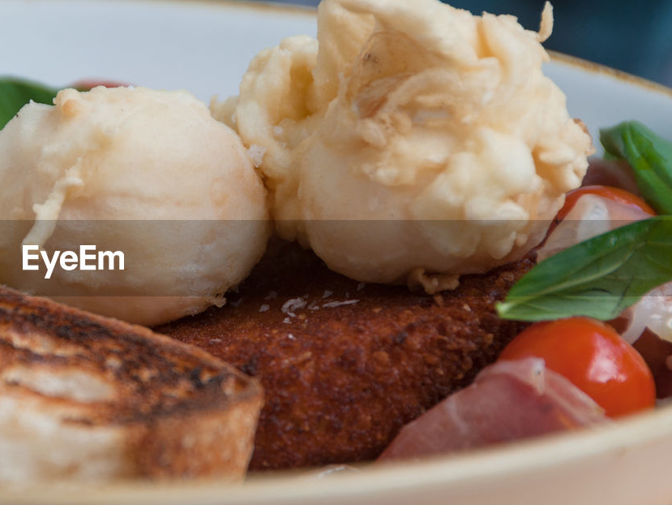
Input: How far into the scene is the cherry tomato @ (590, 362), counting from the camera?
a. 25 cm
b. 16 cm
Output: a.
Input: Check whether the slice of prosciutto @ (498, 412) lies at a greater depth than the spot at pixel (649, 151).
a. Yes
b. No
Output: b.
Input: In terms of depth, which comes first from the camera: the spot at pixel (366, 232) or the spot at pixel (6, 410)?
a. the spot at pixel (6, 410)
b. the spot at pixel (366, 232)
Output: a.
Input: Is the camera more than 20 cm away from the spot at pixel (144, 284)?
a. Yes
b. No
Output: a.
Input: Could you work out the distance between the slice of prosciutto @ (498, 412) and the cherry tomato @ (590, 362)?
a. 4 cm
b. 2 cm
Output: b.
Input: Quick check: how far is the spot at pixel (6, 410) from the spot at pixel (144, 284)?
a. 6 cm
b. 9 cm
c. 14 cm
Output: a.
